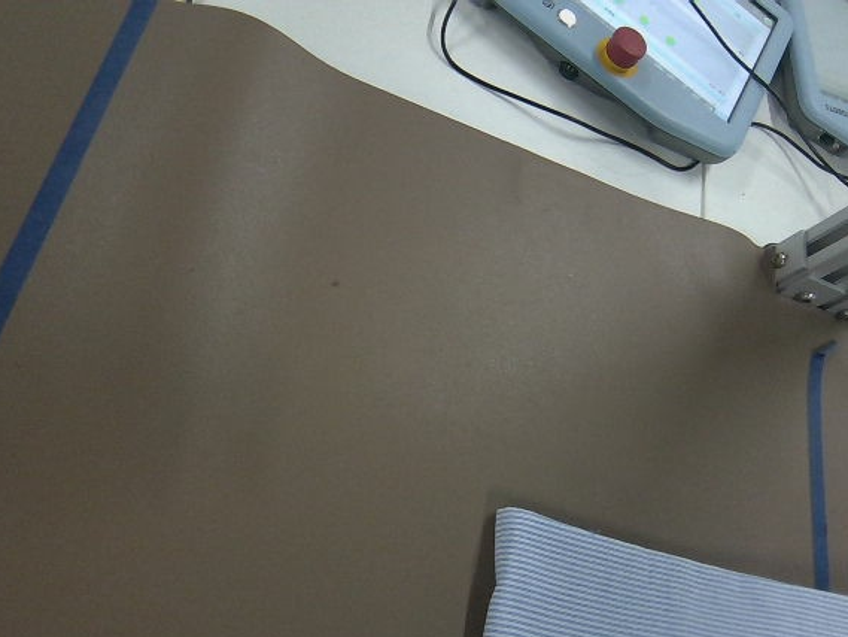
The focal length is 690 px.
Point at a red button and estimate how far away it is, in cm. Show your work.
Location: (626, 48)
Opposite edges: (612, 33), (639, 60)
Size in the image = √((639 − 612)² + (60 − 33)²) = 38 px
True size ≈ 2.8 cm
Depth = focal length × true size / size in the image = 690 × 2.8 / 38 = 50.8 cm
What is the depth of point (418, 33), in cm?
51.9
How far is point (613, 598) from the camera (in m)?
0.308
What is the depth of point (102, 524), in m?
0.248
